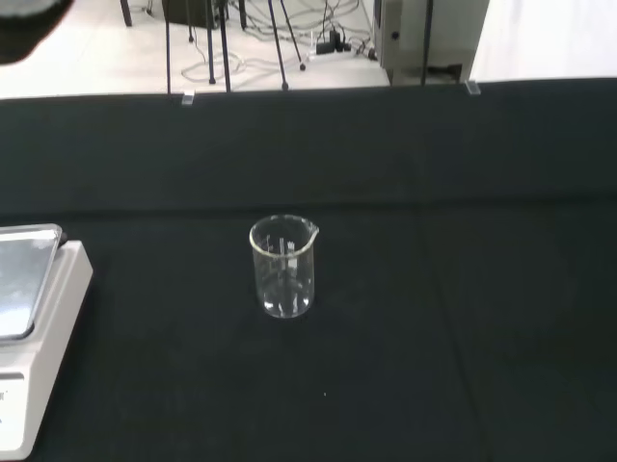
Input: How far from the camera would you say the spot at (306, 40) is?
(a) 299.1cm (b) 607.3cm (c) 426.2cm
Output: (a)
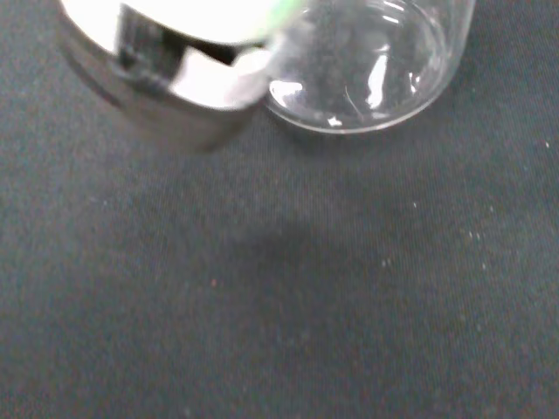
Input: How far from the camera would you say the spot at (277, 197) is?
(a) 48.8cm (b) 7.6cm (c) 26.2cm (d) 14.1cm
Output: (d)
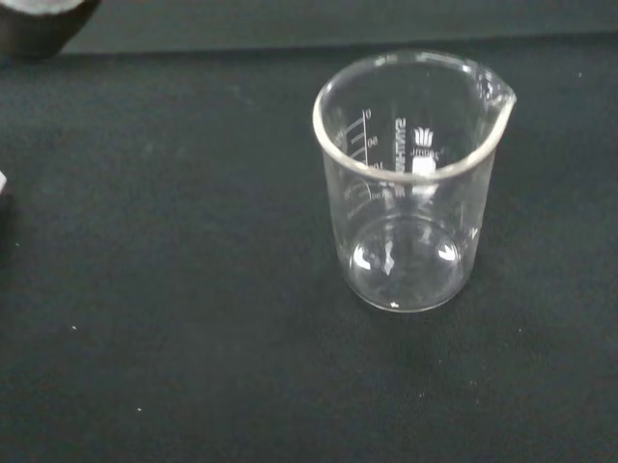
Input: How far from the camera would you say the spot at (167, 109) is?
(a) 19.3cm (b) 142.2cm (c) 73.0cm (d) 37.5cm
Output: (d)
